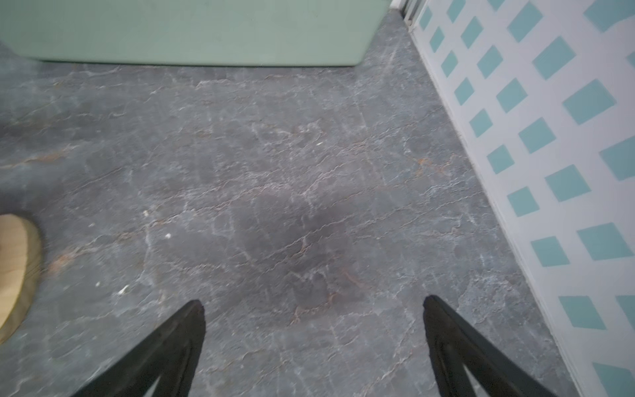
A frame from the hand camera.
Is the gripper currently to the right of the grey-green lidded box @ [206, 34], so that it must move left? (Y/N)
Y
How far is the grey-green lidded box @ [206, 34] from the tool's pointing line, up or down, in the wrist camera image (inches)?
up: 4.8
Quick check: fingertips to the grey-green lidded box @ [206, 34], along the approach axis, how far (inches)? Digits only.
8.7
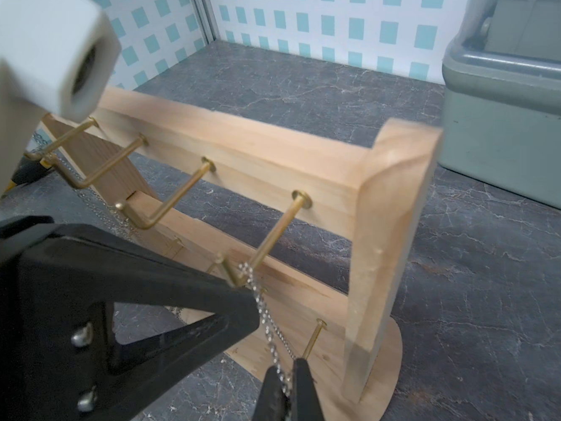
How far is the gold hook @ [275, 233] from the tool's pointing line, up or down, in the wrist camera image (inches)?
up: 2.0
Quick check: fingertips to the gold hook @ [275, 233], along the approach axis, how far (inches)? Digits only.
0.3
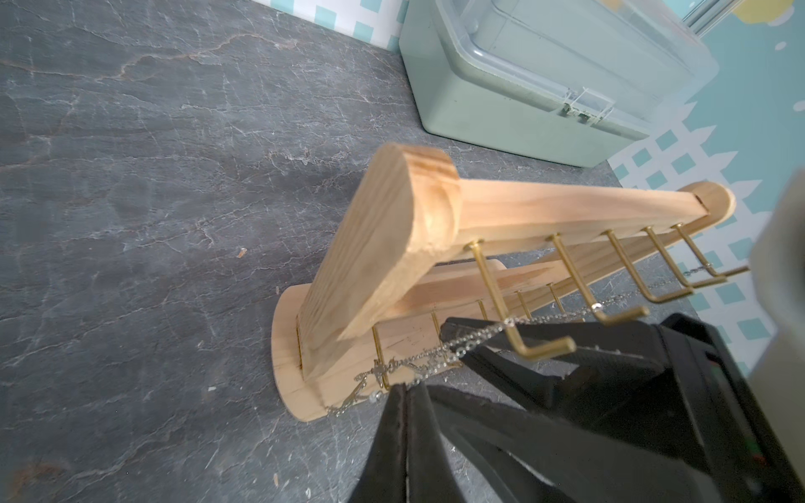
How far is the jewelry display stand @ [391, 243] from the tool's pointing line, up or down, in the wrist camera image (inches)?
up: 2.4
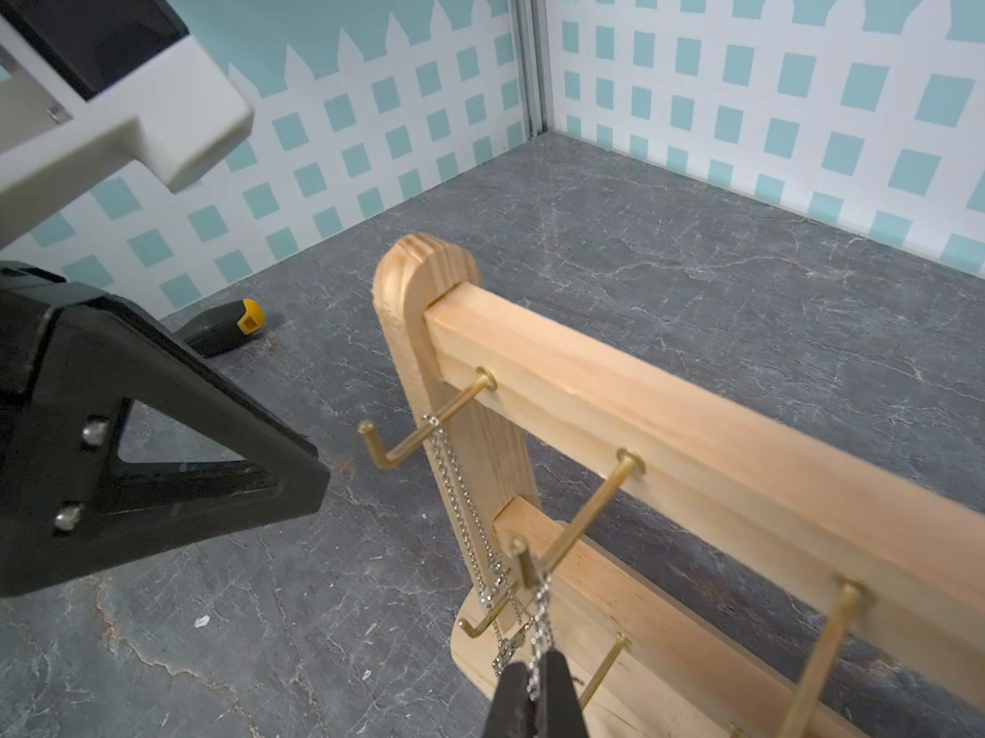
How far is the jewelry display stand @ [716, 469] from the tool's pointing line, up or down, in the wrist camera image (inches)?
up: 1.6
